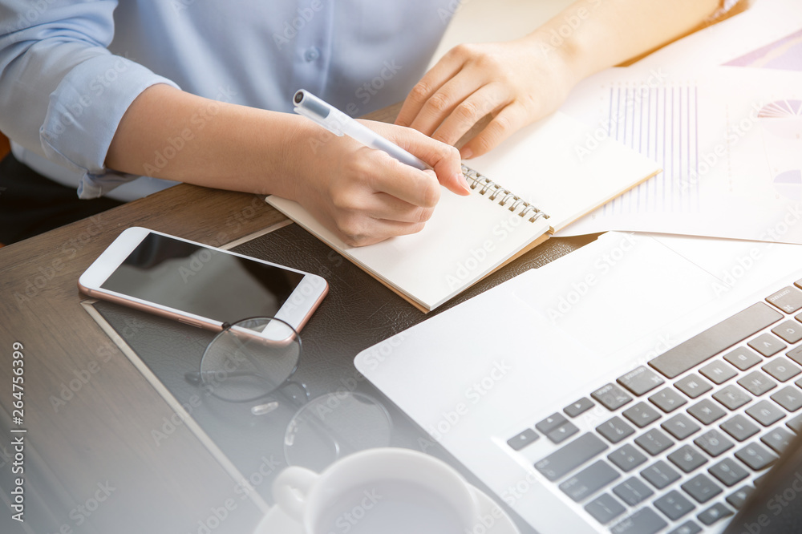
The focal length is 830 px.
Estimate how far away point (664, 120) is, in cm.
63.0
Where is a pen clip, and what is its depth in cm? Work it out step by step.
Location: (318, 120)
Edges: (294, 107), (342, 134)
Span in pixels = √((342 - 294)² + (134 - 107)²) = 55 px
Real span ≈ 3.2 cm
Distance from the camera = focal length × real span / span in pixels = 830 × 3.2 / 55 = 48.3 cm
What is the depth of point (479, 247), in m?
0.53
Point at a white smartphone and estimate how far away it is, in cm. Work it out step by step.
Location: (198, 282)
Edges: (90, 265), (321, 299)
Span in pixels = √((321 - 90)² + (299 - 265)²) = 233 px
Real span ≈ 14.1 cm
Distance from the camera = focal length × real span / span in pixels = 830 × 14.1 / 233 = 50.2 cm
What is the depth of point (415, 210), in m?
0.52
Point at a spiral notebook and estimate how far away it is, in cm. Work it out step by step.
Location: (497, 208)
Edges: (359, 266), (632, 151)
Span in pixels = √((632 - 359)² + (266 - 151)²) = 296 px
Real span ≈ 19.8 cm
Distance from the camera = focal length × real span / span in pixels = 830 × 19.8 / 296 = 55.5 cm
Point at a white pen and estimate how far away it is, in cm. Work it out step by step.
Location: (349, 127)
Edges: (293, 97), (431, 167)
Span in pixels = √((431 - 293)² + (167 - 97)²) = 155 px
Real span ≈ 9.3 cm
Distance from the camera = focal length × real span / span in pixels = 830 × 9.3 / 155 = 49.8 cm
